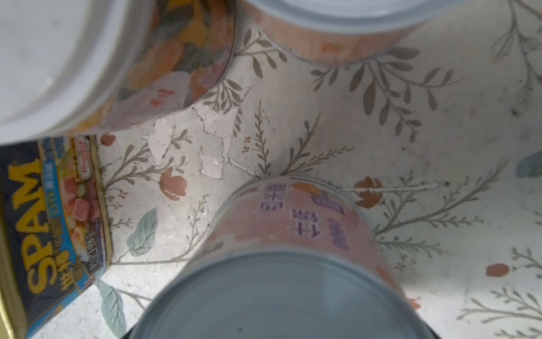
| range to the pink-labelled silver-lidded can at (287, 221) | 0.078 meters |
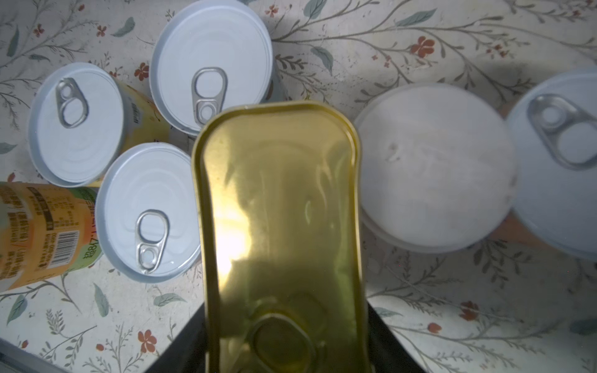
| range to the spot at pixel (47, 114) | 0.139 meters |
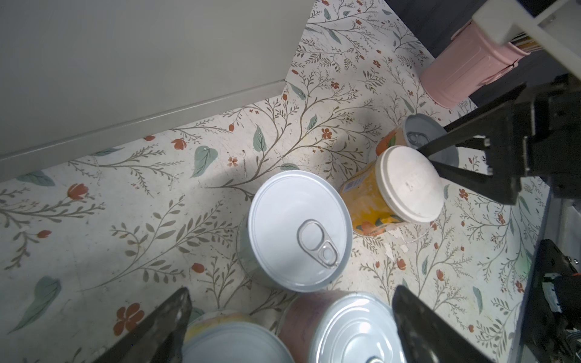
| range to the yellow can at (232, 342) | 0.100 meters |
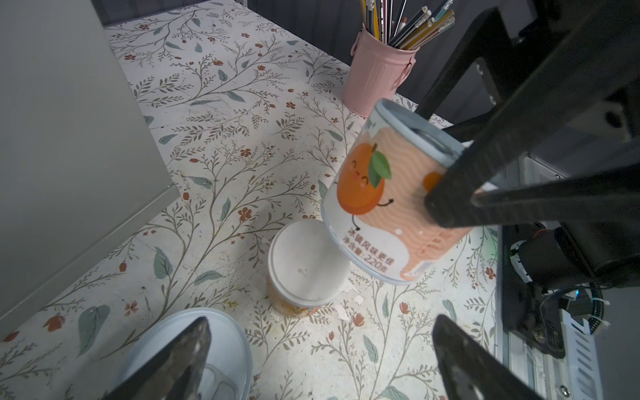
| range to the pink pencil cup at (374, 79) | 0.363 meters |
